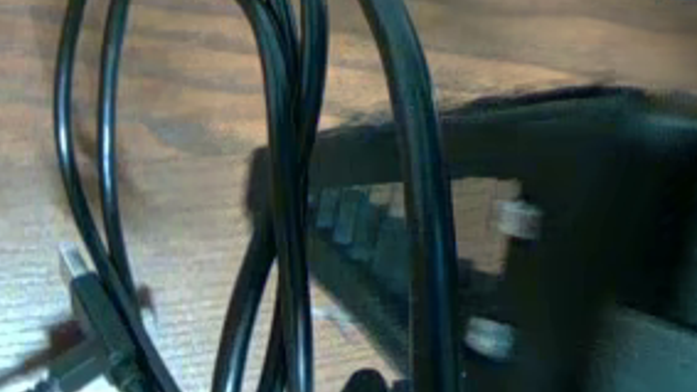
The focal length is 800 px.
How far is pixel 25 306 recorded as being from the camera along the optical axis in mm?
256

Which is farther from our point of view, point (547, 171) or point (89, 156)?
point (89, 156)

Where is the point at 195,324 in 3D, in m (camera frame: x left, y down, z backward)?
(0.050, 0.042, -0.277)

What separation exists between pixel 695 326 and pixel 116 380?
0.658 feet

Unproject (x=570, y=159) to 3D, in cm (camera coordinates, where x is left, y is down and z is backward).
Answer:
(-3.4, -0.6, -12.0)

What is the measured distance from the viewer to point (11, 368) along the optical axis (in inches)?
10.08

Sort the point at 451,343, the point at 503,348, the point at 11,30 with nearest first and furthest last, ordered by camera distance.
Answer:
the point at 451,343 < the point at 503,348 < the point at 11,30

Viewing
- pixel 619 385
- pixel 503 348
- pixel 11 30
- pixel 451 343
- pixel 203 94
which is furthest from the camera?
pixel 203 94

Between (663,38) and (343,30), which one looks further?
(663,38)

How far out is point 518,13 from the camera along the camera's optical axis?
0.315 m

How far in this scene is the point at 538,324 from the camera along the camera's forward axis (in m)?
0.122

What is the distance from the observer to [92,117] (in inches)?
10.14

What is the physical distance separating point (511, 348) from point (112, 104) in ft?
0.555

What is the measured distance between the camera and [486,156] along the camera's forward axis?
132 mm

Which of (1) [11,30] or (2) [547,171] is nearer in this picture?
(2) [547,171]

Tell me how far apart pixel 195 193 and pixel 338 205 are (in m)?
0.115

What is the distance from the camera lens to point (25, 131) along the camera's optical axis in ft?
0.822

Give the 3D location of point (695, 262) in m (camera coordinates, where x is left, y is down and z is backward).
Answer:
(-0.049, 0.009, -0.110)

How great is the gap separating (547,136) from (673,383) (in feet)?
0.135

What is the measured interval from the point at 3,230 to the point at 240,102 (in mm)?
82

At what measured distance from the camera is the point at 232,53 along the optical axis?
0.272 metres

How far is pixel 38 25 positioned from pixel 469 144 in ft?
0.547

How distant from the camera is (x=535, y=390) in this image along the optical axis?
12.1 cm
